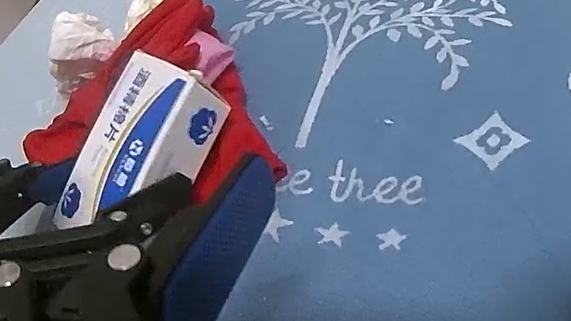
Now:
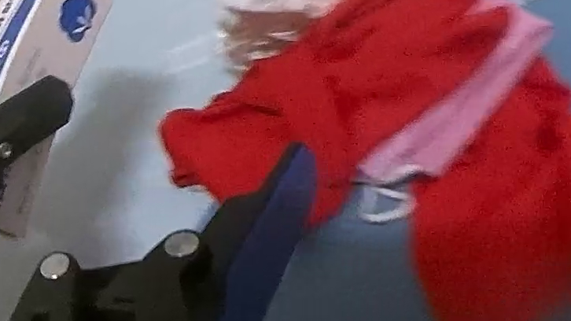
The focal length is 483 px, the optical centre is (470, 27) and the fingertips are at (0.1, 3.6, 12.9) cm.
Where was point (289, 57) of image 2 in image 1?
[90, 88]
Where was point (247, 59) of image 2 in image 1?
[69, 93]
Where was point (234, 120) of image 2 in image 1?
[64, 133]
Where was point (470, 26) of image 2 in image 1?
[178, 57]
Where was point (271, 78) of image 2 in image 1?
[80, 103]
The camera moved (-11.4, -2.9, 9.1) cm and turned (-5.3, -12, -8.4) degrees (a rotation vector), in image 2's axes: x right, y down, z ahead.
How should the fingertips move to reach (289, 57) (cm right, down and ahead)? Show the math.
Same point in image 1: (90, 88)
Lens distortion: significant, but it mostly cancels in the depth
Corrected for the turn = (90, 88) rotated by (5.3, 12, 8.4) degrees = (232, -4)
Disparity in y = -4 - 57 = -61 px
Pixels from centre = -4 - 27 = -31 px
Depth = (focal length × move down - pixels from centre × move ahead) / disparity = (483 × (-2.9) - (-31) × 9.1) / (-61) = (-1400.7 - (-282.1)) / (-61) = -1118.6 / (-61) = 18.3 cm
Right of the camera ≈ -7.3 cm
Down from the camera ≈ 1.2 cm
Offset = (right, down, depth) - fingertips = (-7.3, 1.2, 18.3) - (0.1, 3.6, 12.9) = (-7.4, -2.4, 5.4) cm
Is that point where the fingertips would close? no
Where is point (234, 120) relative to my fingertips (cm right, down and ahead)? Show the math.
Same point in image 1: (64, 133)
Lens distortion: too large to triangulate
Depth ≈ 18.2 cm
Right of the camera ≈ -9.9 cm
Down from the camera ≈ 3.9 cm
Offset = (right, down, depth) - fingertips = (-9.9, 3.9, 18.2) - (0.1, 3.6, 12.9) = (-10.0, 0.3, 5.3) cm
Is that point where the fingertips would close? no
